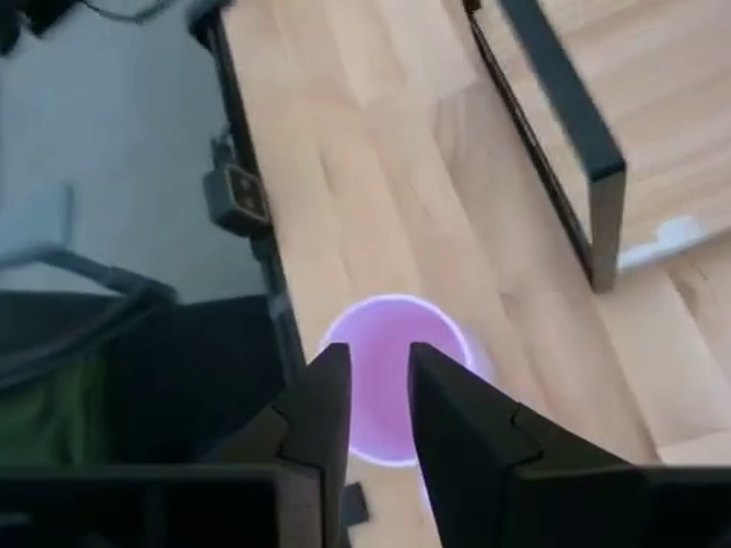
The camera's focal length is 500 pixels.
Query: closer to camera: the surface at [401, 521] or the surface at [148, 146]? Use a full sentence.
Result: Of the surface at [148, 146] and the surface at [401, 521], the one nearer the lens is the surface at [401, 521].
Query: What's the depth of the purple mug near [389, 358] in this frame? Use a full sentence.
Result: In camera coordinates, the purple mug near [389, 358] has a depth of 329 mm.
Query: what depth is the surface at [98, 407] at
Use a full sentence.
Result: The depth of the surface at [98, 407] is 675 mm.
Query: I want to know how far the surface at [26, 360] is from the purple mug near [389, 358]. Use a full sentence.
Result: Going straight from the surface at [26, 360] to the purple mug near [389, 358] covers 532 mm.
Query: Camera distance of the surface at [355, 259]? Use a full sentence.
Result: The camera sees the surface at [355, 259] at a depth of 389 mm.
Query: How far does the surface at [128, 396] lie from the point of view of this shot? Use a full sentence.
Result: The camera is separated from the surface at [128, 396] by 694 mm.
